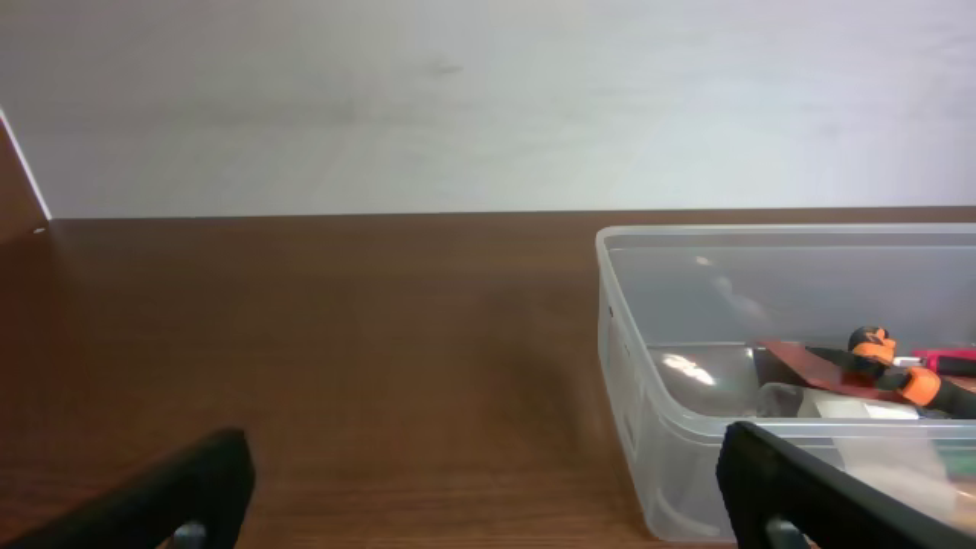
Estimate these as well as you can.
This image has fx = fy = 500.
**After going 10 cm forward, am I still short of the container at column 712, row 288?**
yes

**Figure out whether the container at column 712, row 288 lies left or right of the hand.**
right

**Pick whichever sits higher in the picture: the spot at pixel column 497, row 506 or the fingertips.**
the fingertips

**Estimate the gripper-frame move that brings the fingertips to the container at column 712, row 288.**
right by 16.5 cm, down by 9.7 cm, forward by 25.4 cm

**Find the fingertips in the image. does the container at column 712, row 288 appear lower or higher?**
higher

